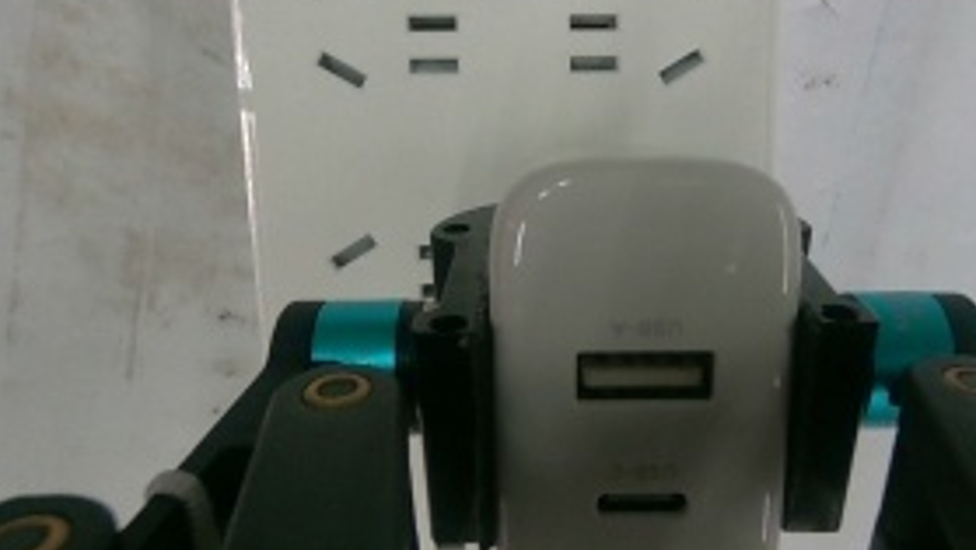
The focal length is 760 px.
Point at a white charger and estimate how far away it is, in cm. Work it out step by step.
Location: (641, 246)
Edge pixels: (498, 401), (785, 401)
Span in the image = 785 − 498 = 287 px
Actual span ≈ 3.0 cm
Distance = focal length × actual span / span in the image = 760 × 3.0 / 287 = 7.9 cm
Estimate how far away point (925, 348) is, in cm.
8.0
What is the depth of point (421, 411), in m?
0.08
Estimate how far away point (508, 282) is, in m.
0.08
